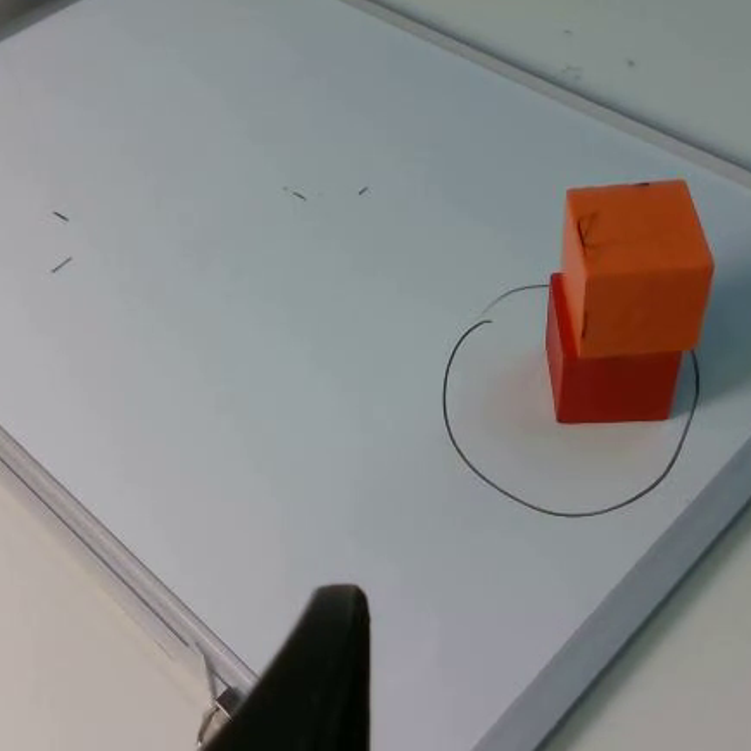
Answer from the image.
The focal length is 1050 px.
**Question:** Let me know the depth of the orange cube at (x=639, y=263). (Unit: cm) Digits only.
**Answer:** 41.4

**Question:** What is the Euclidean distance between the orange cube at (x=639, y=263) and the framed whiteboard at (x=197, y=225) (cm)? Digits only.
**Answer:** 28.0

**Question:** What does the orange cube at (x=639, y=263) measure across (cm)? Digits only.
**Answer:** 6.2

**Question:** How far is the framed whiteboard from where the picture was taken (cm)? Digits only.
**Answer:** 59.5

